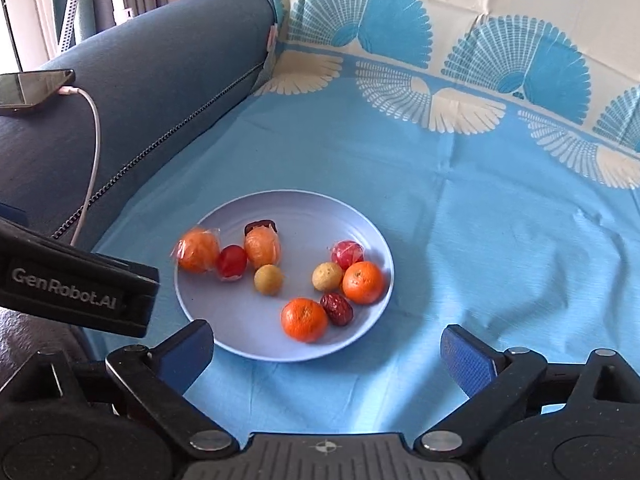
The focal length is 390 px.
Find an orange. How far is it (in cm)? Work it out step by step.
Location: (303, 315)
Edges: (283, 308), (324, 331)
Size in pixels = √((324 − 283)² + (331 − 308)²) = 47 px
Real size ≈ 3.8 cm
Depth = focal length × real size / size in pixels = 390 × 3.8 / 47 = 31.5 cm
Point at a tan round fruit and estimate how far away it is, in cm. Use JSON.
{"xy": [268, 280], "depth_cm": 33.9}
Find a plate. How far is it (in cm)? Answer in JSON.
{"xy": [311, 223], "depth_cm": 40.6}
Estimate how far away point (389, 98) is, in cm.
61.4
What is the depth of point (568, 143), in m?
0.560
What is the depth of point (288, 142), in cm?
51.9
